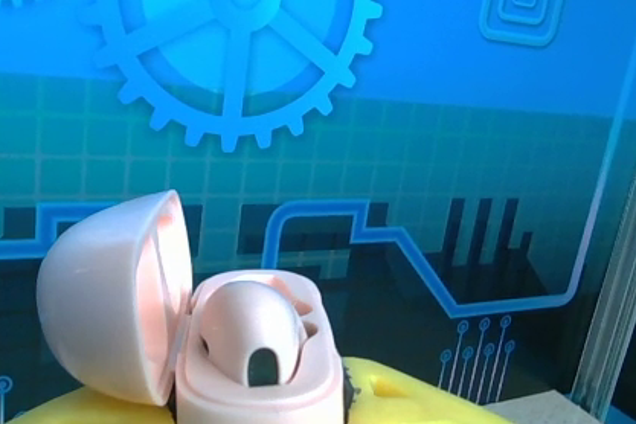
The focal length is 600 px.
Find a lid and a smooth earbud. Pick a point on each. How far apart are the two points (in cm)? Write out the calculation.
Lid: at (118, 275), depth ≈ 6.3 cm
Smooth earbud: at (252, 333), depth ≈ 6.6 cm
Gap in the image plane ≈ 1.6 cm
Depth gap = 6.6 − 6.3 = 0.3 cm
Distance = √(gap in the image plane² + depth gap²) = √(1.6² + 0.3²) = 1.6 cm
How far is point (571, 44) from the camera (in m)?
0.70
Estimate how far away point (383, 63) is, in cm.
60.2
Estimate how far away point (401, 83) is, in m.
0.62
